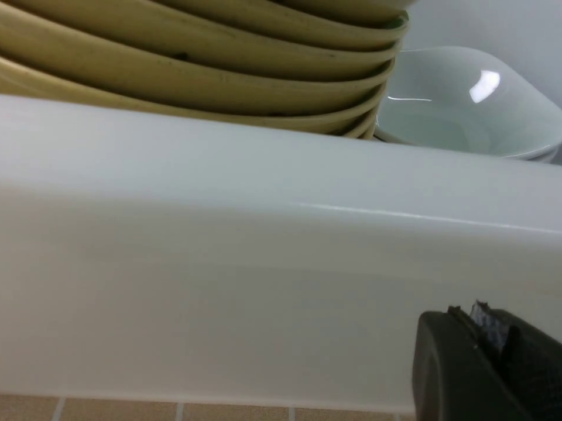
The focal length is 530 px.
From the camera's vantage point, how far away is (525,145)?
0.325m

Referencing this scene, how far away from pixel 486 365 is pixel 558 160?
0.287 meters

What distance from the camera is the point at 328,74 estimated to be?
185mm

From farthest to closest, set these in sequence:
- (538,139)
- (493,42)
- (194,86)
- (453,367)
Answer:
(493,42)
(538,139)
(194,86)
(453,367)

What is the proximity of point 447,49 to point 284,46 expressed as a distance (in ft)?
0.859

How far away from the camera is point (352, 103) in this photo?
8.08 inches

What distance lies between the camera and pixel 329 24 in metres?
0.168

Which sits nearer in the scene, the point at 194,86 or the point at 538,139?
the point at 194,86

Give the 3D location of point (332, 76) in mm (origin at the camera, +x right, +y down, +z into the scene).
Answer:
(18, -47, 188)

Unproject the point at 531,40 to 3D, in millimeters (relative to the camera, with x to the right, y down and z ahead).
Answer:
(176, -120, 380)

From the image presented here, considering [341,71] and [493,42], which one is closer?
[341,71]

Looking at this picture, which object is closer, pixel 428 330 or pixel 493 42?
pixel 428 330

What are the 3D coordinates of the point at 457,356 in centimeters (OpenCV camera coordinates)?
(3.2, 2.6, 9.6)

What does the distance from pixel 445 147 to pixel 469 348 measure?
26.6 centimetres

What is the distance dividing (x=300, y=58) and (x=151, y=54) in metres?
0.046

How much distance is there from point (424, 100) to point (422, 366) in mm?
290

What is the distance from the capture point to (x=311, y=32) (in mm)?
167

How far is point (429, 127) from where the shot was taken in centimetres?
35.9

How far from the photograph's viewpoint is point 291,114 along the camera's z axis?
0.188 meters

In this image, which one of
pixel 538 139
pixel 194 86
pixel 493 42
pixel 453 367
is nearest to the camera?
pixel 453 367

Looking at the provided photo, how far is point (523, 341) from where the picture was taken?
0.100 metres

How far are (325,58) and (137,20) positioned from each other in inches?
2.39

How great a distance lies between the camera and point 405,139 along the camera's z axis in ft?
1.129
